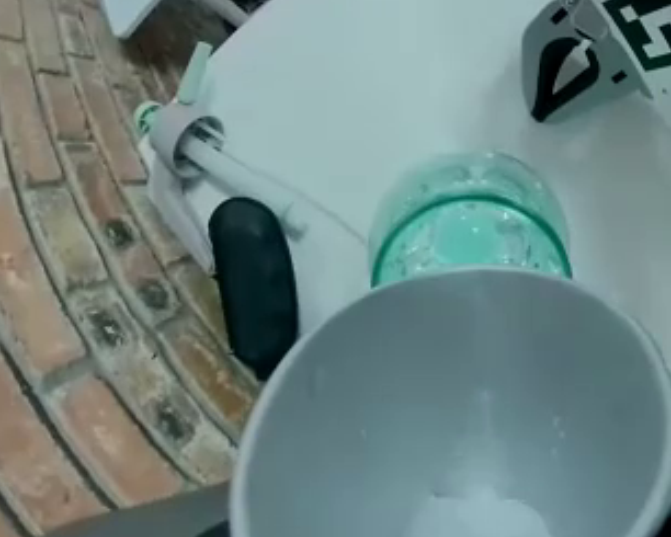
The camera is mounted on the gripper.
Q1. How much distance separates the camera from pixel (588, 36)?
[A] 15.6 cm
[B] 26.6 cm
A1. A

Q2. How much distance separates the camera from pixel (643, 20)?
[A] 19.1 cm
[B] 11.0 cm
A2. B

Q3. How much distance separates the camera from pixel (207, 452)?
[A] 26.8 cm
[B] 39.9 cm
A3. A

Q4. How much distance separates the camera from pixel (606, 189)?
[A] 24.9 cm
[B] 38.6 cm
A4. A

